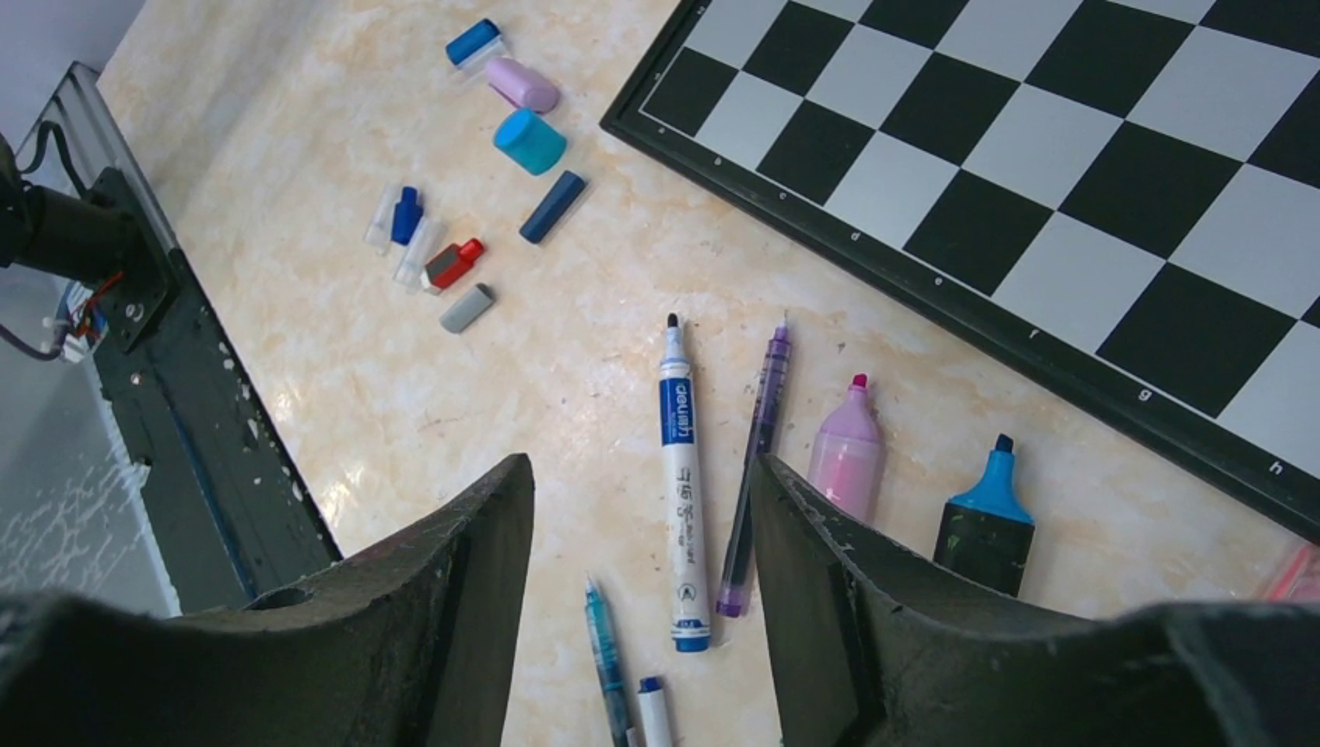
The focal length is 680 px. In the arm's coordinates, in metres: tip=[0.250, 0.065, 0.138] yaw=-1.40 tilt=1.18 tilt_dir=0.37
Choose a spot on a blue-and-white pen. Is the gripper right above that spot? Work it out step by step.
Blue-and-white pen: at (690, 629)
Where the gripper would land: (794, 509)
Offset right in the image ≈ -0.039 m
Offset up in the image ≈ -0.045 m
Image right, in the arm's axes = (cos(yaw), sin(yaw)) = (cos(-1.40), sin(-1.40)) = (0.170, -0.985)
Image up, in the arm's axes = (-sin(yaw), cos(yaw)) = (0.985, 0.170)
Move = offset right × image right + offset up × image up = -0.039 × (0.170, -0.985) + (-0.045) × (0.985, 0.170) = (-0.051, 0.031) m
Goal = tip + move = (0.250, 0.065) + (-0.051, 0.031) = (0.199, 0.096) m
Length of the move = √((-0.051)² + 0.031²) = 0.060 m
Lined up (within 0.02 m)? 0.060 ≥ 0.02, so no
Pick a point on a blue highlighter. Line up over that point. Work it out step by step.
Blue highlighter: at (987, 528)
Where the gripper would land: (794, 509)
Offset right in the image ≈ 0.067 m
Offset up in the image ≈ -0.010 m
Image right, in the arm's axes = (cos(yaw), sin(yaw)) = (cos(-1.40), sin(-1.40)) = (0.170, -0.985)
Image up, in the arm's axes = (-sin(yaw), cos(yaw)) = (0.985, 0.170)
Move = offset right × image right + offset up × image up = 0.067 × (0.170, -0.985) + (-0.010) × (0.985, 0.170) = (0.002, -0.068) m
Goal = tip + move = (0.250, 0.065) + (0.002, -0.068) = (0.252, -0.003) m
Length of the move = √(0.002² + (-0.068)²) = 0.068 m
Lined up already (within 0.02 m)? 0.068 ≥ 0.02, so no
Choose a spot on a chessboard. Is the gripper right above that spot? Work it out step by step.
Chessboard: at (1037, 156)
Where the gripper would land: (794, 509)
Offset right in the image ≈ 0.098 m
Offset up in the image ≈ 0.114 m
Image right, in the arm's axes = (cos(yaw), sin(yaw)) = (cos(-1.40), sin(-1.40)) = (0.170, -0.985)
Image up, in the arm's axes = (-sin(yaw), cos(yaw)) = (0.985, 0.170)
Move = offset right × image right + offset up × image up = 0.098 × (0.170, -0.985) + 0.114 × (0.985, 0.170) = (0.129, -0.077) m
Goal = tip + move = (0.250, 0.065) + (0.129, -0.077) = (0.379, -0.012) m
Length of the move = √(0.129² + (-0.077)²) = 0.150 m
Lined up (within 0.02 m)? 0.150 ≥ 0.02, so no
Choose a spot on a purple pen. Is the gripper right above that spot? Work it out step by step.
Purple pen: at (730, 603)
Where the gripper would land: (794, 509)
Offset right in the image ≈ -0.025 m
Offset up in the image ≈ -0.035 m
Image right, in the arm's axes = (cos(yaw), sin(yaw)) = (cos(-1.40), sin(-1.40)) = (0.170, -0.985)
Image up, in the arm's axes = (-sin(yaw), cos(yaw)) = (0.985, 0.170)
Move = offset right × image right + offset up × image up = -0.025 × (0.170, -0.985) + (-0.035) × (0.985, 0.170) = (-0.039, 0.019) m
Goal = tip + move = (0.250, 0.065) + (-0.039, 0.019) = (0.211, 0.084) m
Length of the move = √((-0.039)² + 0.019²) = 0.043 m
Lined up (within 0.02 m)? 0.043 ≥ 0.02, so no
